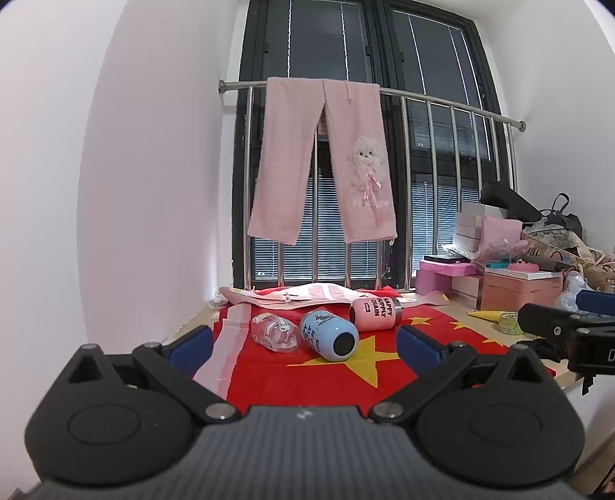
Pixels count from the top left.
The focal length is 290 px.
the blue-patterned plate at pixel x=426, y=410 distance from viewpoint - No blue-patterned plate in this image
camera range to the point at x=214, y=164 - 1073 millimetres
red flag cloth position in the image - x=346, y=381
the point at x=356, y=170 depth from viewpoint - 1019 millimetres
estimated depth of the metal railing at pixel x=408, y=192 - 1138 millimetres
